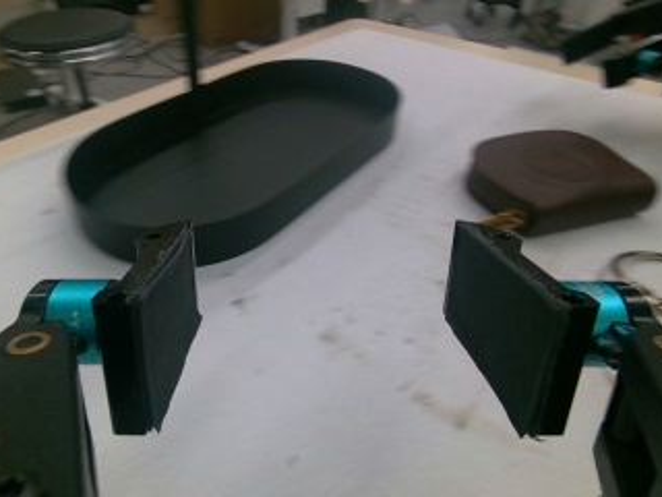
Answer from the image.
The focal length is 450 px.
Query: More than 1.8 inches wide: is that true of the brown pouch seen at (553, 174)? Yes or no?
Result: yes
Query: what is distance of the black oval tray seen at (224, 160) to the camera
I need it in inches. Tell me briefly.
Result: The camera sees the black oval tray seen at (224, 160) at a depth of 13.8 inches.
